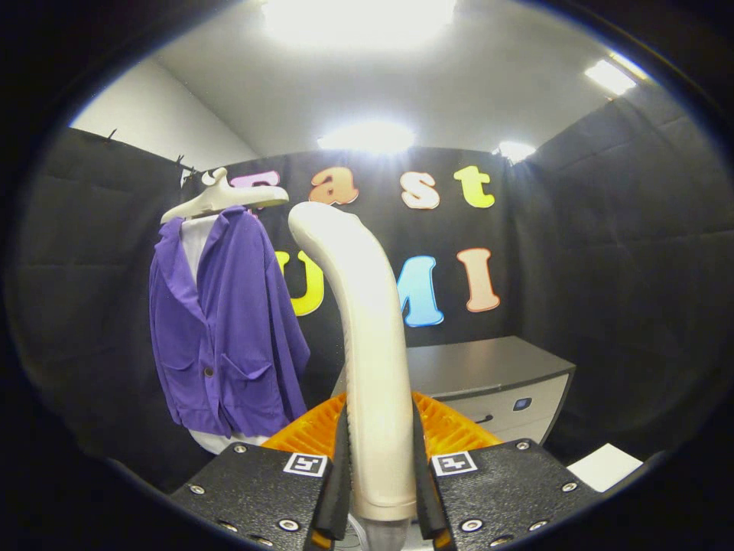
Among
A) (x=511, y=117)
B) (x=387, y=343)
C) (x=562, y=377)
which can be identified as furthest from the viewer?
(x=511, y=117)

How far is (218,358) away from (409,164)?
1.164 metres

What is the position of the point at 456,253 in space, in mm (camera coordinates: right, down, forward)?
(369, -107, 995)

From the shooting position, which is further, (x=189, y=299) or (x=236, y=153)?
(x=236, y=153)

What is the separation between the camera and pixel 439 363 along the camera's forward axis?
519 millimetres

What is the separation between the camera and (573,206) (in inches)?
29.24

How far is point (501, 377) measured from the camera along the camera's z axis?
0.396 meters

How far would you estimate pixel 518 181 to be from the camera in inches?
40.63

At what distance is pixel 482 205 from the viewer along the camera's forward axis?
1.048m

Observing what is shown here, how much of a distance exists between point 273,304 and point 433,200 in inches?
34.56

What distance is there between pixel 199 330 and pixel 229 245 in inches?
8.21

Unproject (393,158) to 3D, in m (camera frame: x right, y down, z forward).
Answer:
(0.121, -0.656, 1.101)

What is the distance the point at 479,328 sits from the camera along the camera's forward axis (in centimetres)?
93.0

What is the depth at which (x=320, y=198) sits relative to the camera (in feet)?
3.447

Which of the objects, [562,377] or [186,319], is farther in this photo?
[186,319]

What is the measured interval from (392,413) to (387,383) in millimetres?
17

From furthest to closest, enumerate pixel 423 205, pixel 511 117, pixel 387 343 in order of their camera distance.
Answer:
pixel 511 117 → pixel 423 205 → pixel 387 343

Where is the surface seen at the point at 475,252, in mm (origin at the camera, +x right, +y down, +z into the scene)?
(463, -118, 998)

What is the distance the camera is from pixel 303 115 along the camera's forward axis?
2.320 meters

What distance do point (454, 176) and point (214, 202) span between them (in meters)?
1.041

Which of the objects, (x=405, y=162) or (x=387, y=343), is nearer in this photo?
(x=387, y=343)

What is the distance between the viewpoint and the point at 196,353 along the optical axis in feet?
1.363

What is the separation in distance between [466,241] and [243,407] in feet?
3.383
